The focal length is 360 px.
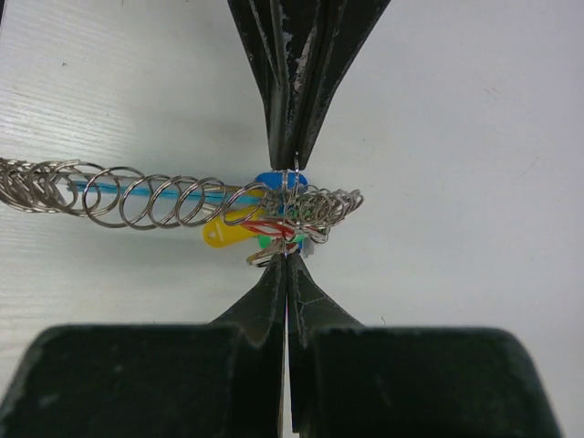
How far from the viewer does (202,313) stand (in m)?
0.25

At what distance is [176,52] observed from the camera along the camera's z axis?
0.818 feet

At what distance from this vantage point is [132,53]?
0.24m

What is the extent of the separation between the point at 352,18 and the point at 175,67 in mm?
183

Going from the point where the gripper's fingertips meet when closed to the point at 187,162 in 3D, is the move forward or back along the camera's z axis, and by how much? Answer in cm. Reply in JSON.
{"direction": "forward", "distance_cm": 10.0}

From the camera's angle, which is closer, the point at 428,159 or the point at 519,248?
the point at 428,159

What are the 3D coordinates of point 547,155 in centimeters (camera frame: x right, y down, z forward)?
(33.8, -8.6, 46.7)

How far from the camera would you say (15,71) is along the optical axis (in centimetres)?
20.6

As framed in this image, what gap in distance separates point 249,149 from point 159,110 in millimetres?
69

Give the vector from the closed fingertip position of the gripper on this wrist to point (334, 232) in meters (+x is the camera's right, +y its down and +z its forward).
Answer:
(0.038, -0.007, 0.154)

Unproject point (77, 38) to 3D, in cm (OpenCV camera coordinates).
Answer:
(-13.5, -11.4, 22.1)

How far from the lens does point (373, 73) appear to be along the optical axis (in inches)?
13.10

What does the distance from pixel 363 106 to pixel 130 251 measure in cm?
23.2

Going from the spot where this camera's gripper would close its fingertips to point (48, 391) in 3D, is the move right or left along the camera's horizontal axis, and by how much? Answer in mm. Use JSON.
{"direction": "left", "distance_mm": 19}

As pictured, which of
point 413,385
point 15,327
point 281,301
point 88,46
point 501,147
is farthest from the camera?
point 501,147

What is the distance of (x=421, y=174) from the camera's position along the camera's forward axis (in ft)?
1.17

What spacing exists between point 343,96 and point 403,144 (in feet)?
0.26

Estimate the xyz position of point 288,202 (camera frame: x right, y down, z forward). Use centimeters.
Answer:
(-0.1, -0.7, 14.6)

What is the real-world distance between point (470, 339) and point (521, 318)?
48.1 centimetres

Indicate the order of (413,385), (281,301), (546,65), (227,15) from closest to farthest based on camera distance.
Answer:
(413,385) < (281,301) < (227,15) < (546,65)

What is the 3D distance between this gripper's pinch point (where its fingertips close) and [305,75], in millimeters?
73

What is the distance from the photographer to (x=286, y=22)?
0.10 metres

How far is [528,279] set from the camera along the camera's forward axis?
0.43 metres

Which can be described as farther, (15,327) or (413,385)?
(15,327)

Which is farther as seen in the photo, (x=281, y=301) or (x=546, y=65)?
(x=546, y=65)

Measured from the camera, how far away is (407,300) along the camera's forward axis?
1.112ft
